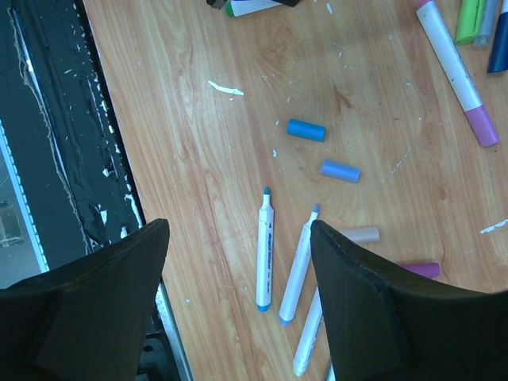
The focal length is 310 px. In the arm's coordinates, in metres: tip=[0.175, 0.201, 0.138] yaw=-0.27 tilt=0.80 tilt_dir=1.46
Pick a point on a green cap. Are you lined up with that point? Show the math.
Green cap: pixel (464, 36)
Going straight down, the gripper lands at: (266, 200)
Gap right in the image ≈ 0.147 m
Gap up in the image ≈ 0.125 m
Image right, in the arm's axes = (cos(yaw), sin(yaw)) = (cos(-0.27), sin(-0.27)) = (0.964, -0.267)
Image up, in the arm's axes = (-sin(yaw), cos(yaw)) = (0.267, 0.964)
Move = gap right * image right + gap up * image up = 0.147 * (0.964, -0.267) + 0.125 * (0.267, 0.964) = (0.175, 0.081) m
New position = tip + move = (0.175, 0.201) + (0.175, 0.081) = (0.350, 0.282) m
Length of the move = sqrt(0.175^2 + 0.081^2) = 0.193 m
Lined up (within 0.02 m)? 0.193 >= 0.02, so no
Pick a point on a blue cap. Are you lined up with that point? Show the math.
Blue cap: pixel (298, 128)
Going straight down, the gripper lands at: (266, 200)
Gap right in the image ≈ 0.027 m
Gap up in the image ≈ 0.060 m
Image right, in the arm's axes = (cos(yaw), sin(yaw)) = (cos(-0.27), sin(-0.27)) = (0.964, -0.267)
Image up, in the arm's axes = (-sin(yaw), cos(yaw)) = (0.267, 0.964)
Move = gap right * image right + gap up * image up = 0.027 * (0.964, -0.267) + 0.060 * (0.267, 0.964) = (0.042, 0.051) m
New position = tip + move = (0.175, 0.201) + (0.042, 0.051) = (0.217, 0.252) m
Length of the move = sqrt(0.042^2 + 0.051^2) = 0.066 m
Lined up (within 0.02 m)? 0.066 >= 0.02, so no
